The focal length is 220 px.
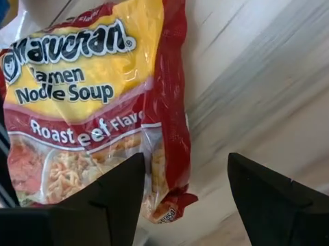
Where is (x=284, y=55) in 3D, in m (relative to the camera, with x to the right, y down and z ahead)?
(0.058, -0.032, 0.106)

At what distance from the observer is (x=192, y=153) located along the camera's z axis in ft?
0.445

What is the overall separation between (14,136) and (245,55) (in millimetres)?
137

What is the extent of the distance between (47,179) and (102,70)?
7.1 cm

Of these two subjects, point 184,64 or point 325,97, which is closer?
point 325,97

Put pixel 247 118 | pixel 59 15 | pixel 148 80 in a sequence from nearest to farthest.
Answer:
pixel 148 80
pixel 247 118
pixel 59 15

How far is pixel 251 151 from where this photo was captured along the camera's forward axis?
0.122 metres

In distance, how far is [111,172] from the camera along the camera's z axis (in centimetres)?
8.2

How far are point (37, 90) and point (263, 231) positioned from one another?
12.0cm

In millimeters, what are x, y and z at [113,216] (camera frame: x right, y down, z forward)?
(-14, 27, 63)

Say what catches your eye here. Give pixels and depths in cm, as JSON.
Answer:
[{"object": "red-and-yellow packet", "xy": [92, 103], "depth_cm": 10.9}]

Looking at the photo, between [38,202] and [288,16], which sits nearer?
[288,16]

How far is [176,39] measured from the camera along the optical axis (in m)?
0.103

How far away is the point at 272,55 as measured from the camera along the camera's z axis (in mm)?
108

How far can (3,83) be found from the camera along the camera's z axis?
0.410 ft

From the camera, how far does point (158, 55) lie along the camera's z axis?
96 millimetres

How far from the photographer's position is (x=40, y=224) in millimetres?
35

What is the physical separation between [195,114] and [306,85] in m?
0.057
